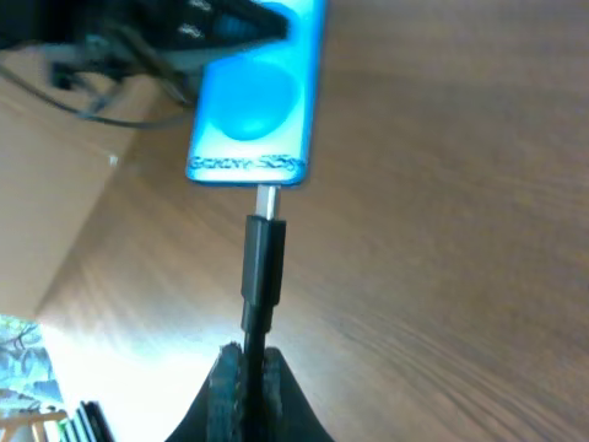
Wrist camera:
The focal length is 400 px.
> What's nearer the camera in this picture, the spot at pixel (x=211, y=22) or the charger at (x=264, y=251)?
The charger at (x=264, y=251).
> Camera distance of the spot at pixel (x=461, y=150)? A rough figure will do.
About 0.39 meters.
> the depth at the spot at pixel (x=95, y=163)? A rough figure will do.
About 0.81 meters.
